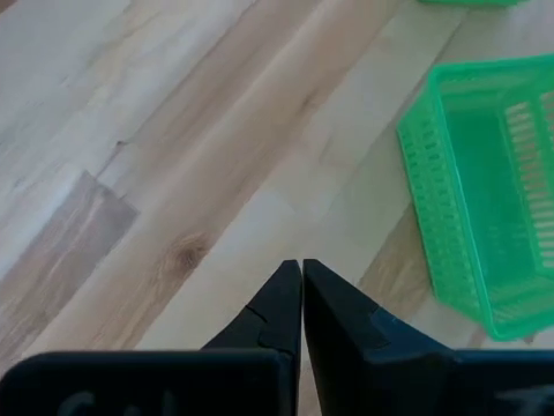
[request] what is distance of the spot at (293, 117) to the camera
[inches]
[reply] Approximately 9.6 inches
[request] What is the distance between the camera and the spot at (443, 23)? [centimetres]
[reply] Approximately 28.4 centimetres
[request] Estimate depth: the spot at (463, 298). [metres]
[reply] Approximately 0.218 metres
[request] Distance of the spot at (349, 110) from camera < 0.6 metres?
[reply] Yes
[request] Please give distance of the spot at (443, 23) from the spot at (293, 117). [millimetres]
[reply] Approximately 145 millimetres
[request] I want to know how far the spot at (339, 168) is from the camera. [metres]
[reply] Approximately 0.247 metres
